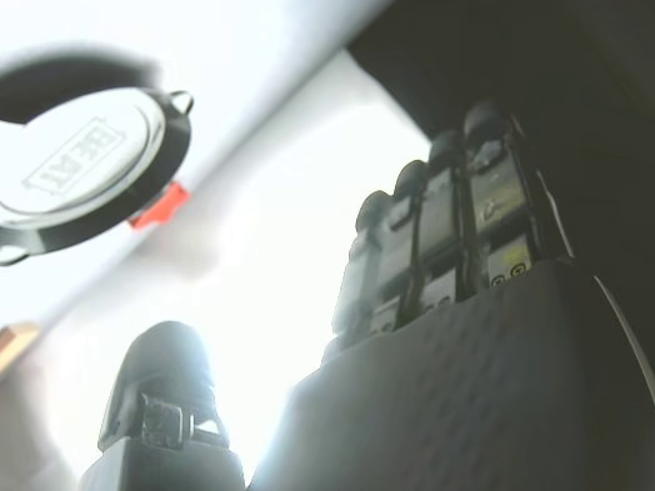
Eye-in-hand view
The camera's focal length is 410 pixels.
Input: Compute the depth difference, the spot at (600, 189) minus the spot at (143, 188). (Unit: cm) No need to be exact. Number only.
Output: 16
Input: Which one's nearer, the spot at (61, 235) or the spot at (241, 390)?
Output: spot at (61, 235)
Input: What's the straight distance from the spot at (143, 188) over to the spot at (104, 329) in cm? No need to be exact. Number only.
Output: 23
